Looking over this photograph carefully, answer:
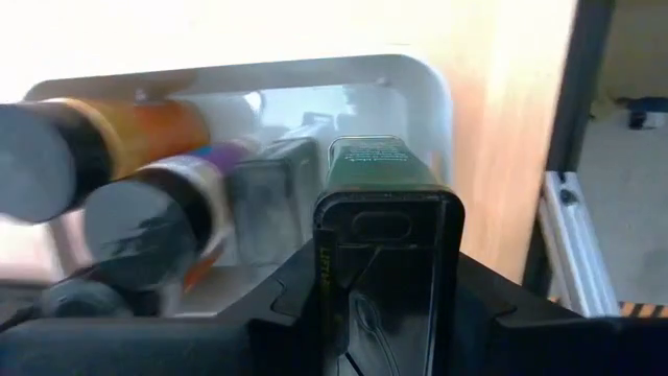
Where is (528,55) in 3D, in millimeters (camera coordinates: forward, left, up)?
(199, -114, 80)

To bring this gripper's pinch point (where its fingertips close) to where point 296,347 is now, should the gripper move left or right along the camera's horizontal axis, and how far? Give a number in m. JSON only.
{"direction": "left", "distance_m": 0.017}

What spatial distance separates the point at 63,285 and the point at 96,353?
135mm

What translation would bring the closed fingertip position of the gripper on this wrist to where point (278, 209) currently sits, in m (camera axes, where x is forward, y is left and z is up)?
(0.041, 0.036, 0.011)

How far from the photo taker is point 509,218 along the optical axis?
22.6cm

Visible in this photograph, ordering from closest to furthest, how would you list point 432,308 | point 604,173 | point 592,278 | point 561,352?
point 561,352, point 432,308, point 592,278, point 604,173

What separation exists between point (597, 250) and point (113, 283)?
0.24 metres

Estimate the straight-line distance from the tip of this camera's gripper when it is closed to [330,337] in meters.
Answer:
0.04

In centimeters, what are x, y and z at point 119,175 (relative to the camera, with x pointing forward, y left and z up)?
(14.2, 9.2, 0.6)

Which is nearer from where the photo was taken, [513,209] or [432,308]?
[432,308]

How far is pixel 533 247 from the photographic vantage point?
0.23 meters

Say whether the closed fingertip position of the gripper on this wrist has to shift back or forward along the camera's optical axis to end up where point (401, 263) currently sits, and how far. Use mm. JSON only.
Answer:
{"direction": "back", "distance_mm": 37}

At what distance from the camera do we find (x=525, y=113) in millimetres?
208

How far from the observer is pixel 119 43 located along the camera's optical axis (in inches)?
8.51

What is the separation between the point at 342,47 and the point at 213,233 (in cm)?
13.6

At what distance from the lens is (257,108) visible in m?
0.22

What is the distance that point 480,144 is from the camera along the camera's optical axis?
21.5cm

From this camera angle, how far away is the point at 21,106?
11.6 centimetres

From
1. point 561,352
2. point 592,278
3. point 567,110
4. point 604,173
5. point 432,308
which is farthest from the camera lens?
point 604,173

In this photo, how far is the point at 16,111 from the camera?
11.4 cm

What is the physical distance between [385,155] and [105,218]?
10.3 centimetres

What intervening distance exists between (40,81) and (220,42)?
0.10 metres

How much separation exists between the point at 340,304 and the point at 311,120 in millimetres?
159

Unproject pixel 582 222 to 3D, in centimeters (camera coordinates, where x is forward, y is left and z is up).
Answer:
(20.0, -14.7, -1.9)

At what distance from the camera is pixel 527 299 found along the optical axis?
0.06 meters

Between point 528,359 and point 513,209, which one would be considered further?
point 513,209

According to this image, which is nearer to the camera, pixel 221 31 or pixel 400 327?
pixel 400 327
